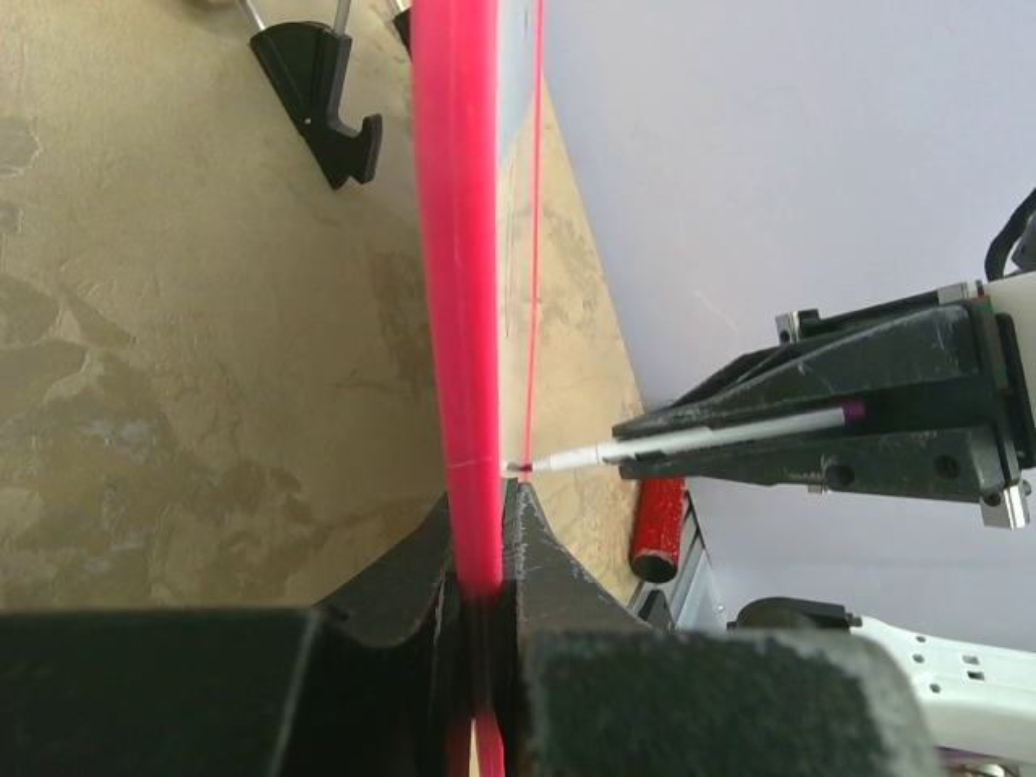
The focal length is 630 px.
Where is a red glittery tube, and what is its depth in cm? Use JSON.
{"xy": [659, 505], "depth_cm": 57.2}
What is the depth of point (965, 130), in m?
0.552
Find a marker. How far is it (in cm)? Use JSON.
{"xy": [612, 452], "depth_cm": 25.2}
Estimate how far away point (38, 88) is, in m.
0.190
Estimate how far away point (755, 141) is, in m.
0.615
